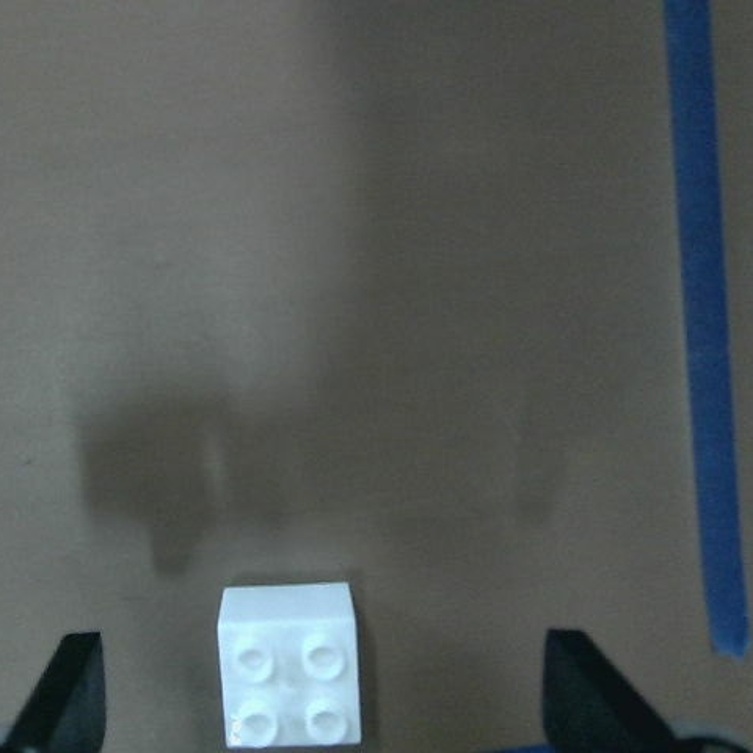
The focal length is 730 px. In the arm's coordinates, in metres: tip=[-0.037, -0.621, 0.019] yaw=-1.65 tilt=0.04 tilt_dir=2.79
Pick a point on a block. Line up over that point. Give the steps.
Block: pixel (289, 664)
Where the gripper would land: (324, 612)
Gap right in the image: about -0.009 m
Gap up in the image: about -0.013 m
Image right, in the arm's axes = (cos(yaw), sin(yaw)) = (cos(-1.65), sin(-1.65)) = (-0.079, -0.997)
Image up, in the arm's axes = (-sin(yaw), cos(yaw)) = (0.997, -0.079)
Move = gap right * image right + gap up * image up = -0.009 * (-0.079, -0.997) + (-0.013) * (0.997, -0.079) = (-0.012, 0.010) m
New position = tip + move = (-0.037, -0.621) + (-0.012, 0.010) = (-0.049, -0.611) m
Distance to move = sqrt((-0.012)^2 + 0.010^2) = 0.016 m
Lined up to begin with (within 0.02 m)? 0.016 < 0.02, so yes
